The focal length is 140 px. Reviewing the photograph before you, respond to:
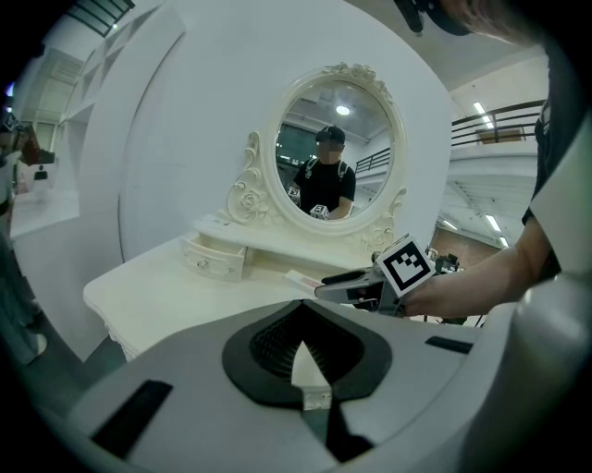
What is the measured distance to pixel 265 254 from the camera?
49.4cm

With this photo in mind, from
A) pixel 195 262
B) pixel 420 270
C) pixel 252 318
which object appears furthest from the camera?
pixel 195 262

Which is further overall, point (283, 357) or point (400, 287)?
point (400, 287)

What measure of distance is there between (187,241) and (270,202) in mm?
282

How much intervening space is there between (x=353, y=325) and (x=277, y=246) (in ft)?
1.16

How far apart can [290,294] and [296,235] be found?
21.4 centimetres

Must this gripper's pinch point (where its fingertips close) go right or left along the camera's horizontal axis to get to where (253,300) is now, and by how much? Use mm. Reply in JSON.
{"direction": "left", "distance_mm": 106}

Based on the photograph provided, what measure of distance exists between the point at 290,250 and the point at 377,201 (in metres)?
0.39

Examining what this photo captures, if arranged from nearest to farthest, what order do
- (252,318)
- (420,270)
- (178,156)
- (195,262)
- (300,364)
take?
(252,318) → (420,270) → (300,364) → (195,262) → (178,156)

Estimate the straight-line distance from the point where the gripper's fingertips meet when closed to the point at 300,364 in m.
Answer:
0.17

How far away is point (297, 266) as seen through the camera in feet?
1.68

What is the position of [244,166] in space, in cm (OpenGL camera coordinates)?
(-17.8, 23.2, -43.4)

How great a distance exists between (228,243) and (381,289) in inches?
14.53

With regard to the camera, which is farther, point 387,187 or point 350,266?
point 387,187

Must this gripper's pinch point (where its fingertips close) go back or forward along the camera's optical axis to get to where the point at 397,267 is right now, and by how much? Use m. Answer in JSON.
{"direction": "forward", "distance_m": 0.056}

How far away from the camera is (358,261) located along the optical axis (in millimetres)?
479

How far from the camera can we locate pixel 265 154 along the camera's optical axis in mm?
415

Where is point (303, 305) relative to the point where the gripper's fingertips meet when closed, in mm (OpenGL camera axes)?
(-3, 1, 13)

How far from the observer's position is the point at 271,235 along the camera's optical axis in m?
0.48

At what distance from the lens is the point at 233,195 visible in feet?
1.48

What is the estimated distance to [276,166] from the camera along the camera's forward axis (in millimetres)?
431

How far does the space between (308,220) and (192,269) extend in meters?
0.38

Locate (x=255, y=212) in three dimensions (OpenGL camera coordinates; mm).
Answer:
(-143, 75, -471)

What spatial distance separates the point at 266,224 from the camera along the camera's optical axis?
487mm

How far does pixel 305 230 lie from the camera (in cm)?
49.5

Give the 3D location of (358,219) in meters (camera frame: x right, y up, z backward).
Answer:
(0.232, 0.057, -0.502)
